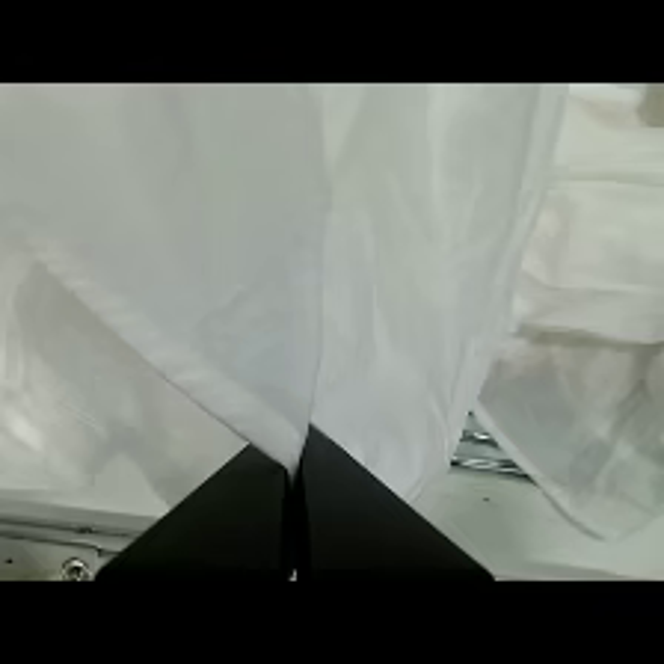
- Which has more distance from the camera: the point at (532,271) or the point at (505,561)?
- the point at (505,561)
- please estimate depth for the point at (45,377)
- ~17.7 inches
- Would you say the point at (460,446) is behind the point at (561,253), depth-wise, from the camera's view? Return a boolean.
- true
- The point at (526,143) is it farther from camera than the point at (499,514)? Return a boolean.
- false
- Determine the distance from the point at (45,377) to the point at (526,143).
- ~12.9 inches
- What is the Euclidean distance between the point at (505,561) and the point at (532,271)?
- ~8.8 inches
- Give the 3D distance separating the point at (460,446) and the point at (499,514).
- ~2.3 inches
